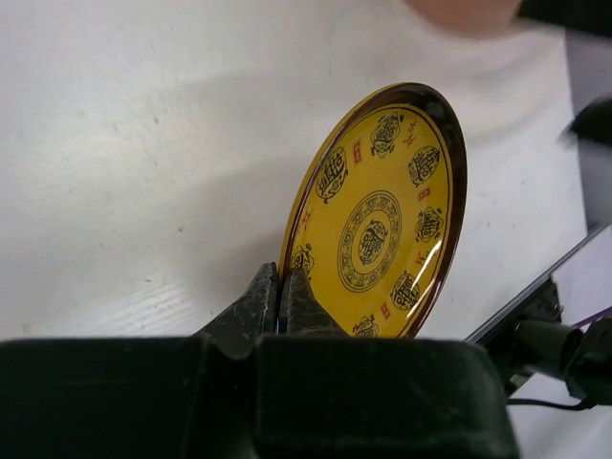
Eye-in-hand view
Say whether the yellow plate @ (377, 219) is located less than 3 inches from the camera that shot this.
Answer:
No.
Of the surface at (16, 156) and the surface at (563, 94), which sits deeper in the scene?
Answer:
surface at (563, 94)
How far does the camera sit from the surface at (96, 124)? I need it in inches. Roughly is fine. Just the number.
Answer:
8
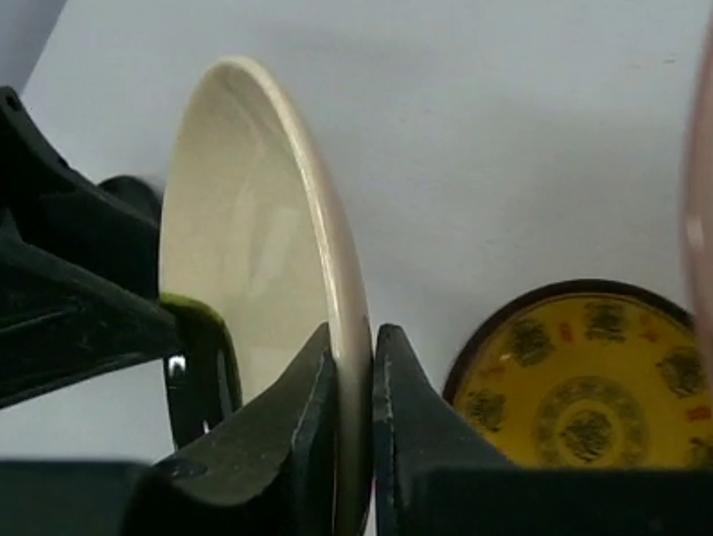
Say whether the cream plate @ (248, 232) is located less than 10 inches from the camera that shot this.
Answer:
Yes.
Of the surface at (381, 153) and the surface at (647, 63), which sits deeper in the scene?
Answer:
surface at (381, 153)
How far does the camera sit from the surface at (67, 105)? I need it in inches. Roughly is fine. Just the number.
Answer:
28
